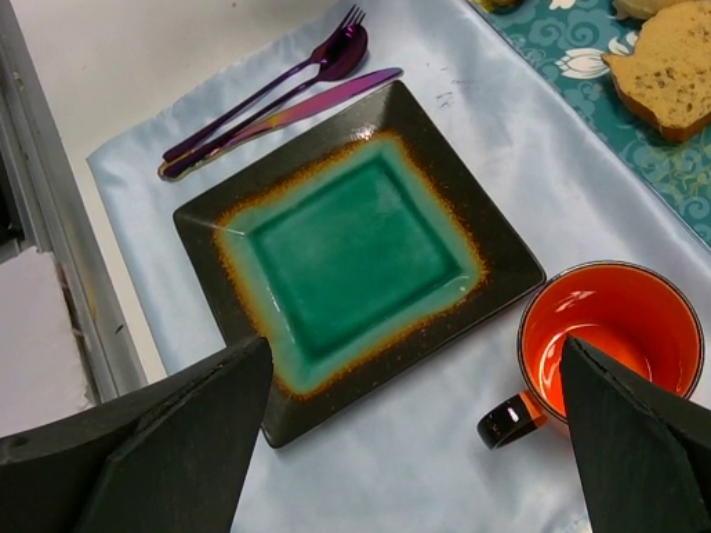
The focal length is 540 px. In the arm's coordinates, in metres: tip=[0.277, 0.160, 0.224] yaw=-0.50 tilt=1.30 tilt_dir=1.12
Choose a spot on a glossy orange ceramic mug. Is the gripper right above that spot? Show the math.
Glossy orange ceramic mug: pixel (617, 305)
Where the gripper would land: (479, 447)
Gap right in the picture: about 0.085 m
Gap up in the picture: about 0.072 m
Picture right, in the arm's axes = (cos(yaw), sin(yaw)) = (cos(-0.50), sin(-0.50)) = (0.878, -0.479)
Picture up, in the arm's axes = (-sin(yaw), cos(yaw)) = (0.479, 0.878)
Move = gap right * picture right + gap up * picture up = 0.085 * (0.878, -0.479) + 0.072 * (0.479, 0.878) = (0.109, 0.023) m
New position = tip + move = (0.277, 0.160) + (0.109, 0.023) = (0.386, 0.183) m
Length of the move = sqrt(0.109^2 + 0.023^2) = 0.111 m
Lined up (within 0.02 m)? 0.111 >= 0.02, so no
